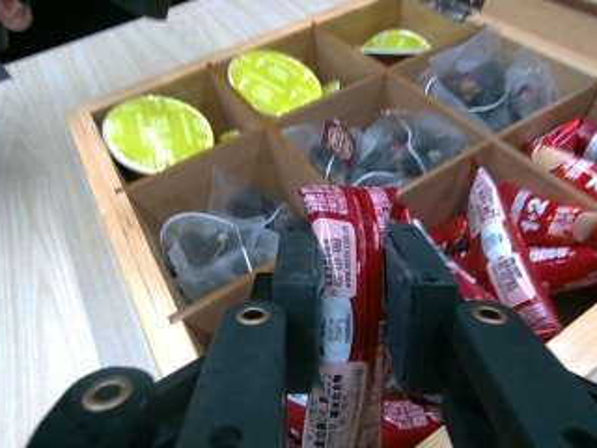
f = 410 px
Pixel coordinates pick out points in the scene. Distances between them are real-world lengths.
Give an estimate of the distance between pixel (150, 286) and pixel (472, 96).
175 mm
For this image, determine the depth of pixel (150, 286).
137 mm
What's the spatial distance between pixel (305, 374) and pixel (56, 307)?
204 mm
